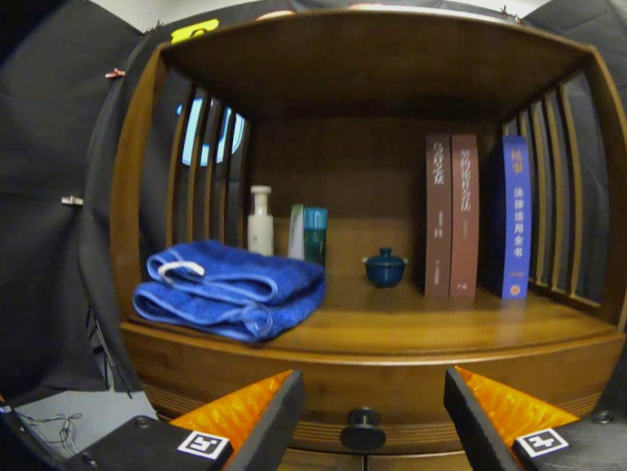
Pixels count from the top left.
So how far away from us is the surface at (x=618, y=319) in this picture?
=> Close to 16.3 cm.
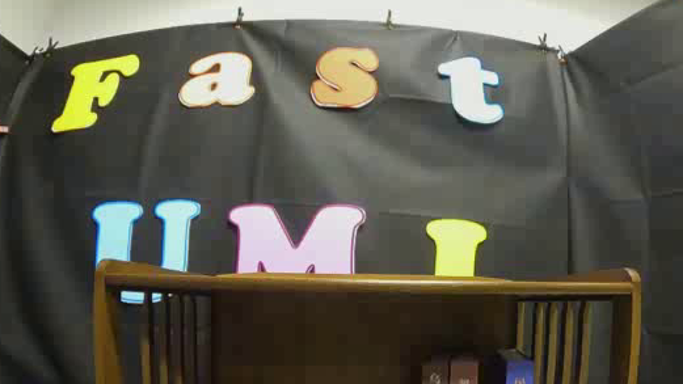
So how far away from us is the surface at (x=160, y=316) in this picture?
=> Close to 49.7 cm.
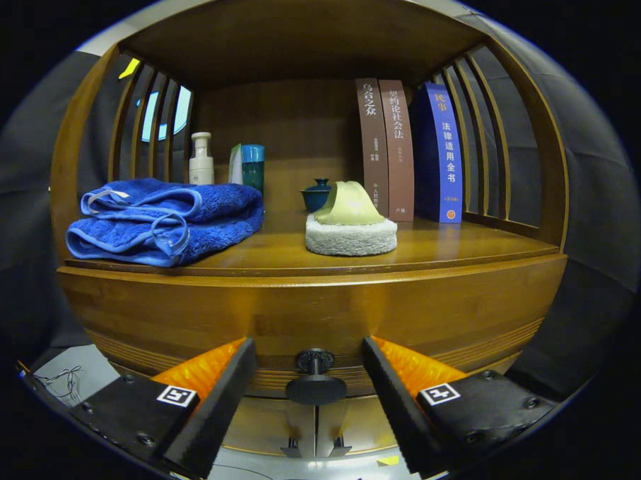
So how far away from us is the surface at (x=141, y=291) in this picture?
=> Close to 11.8 cm.
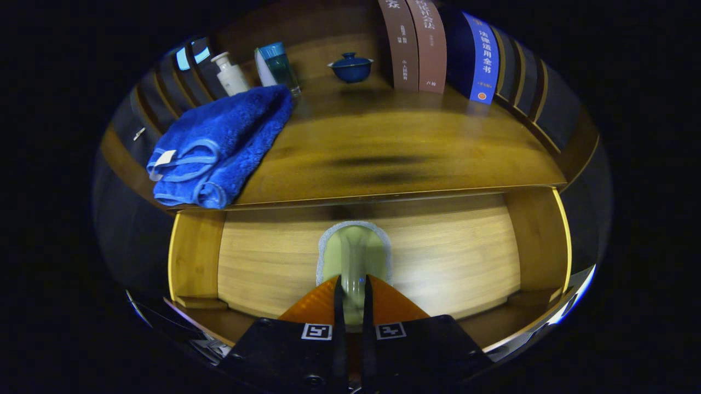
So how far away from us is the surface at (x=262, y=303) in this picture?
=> Close to 18.9 cm.
